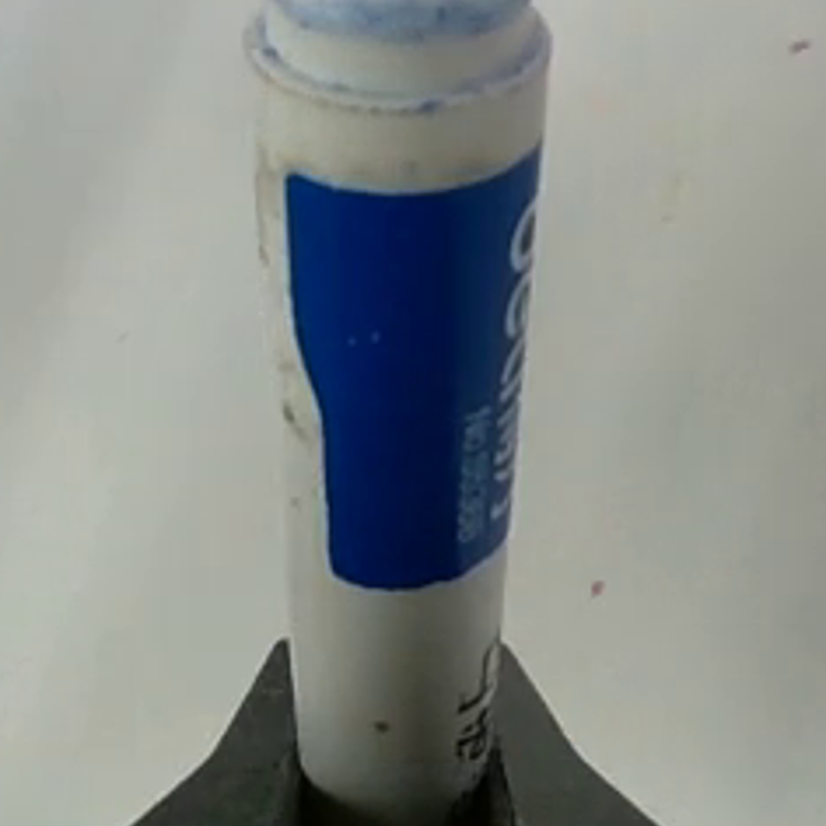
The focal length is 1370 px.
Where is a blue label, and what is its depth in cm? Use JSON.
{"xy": [411, 288], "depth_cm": 6.8}
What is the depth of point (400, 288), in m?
0.07
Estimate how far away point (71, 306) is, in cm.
46.6
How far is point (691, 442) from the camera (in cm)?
31.7
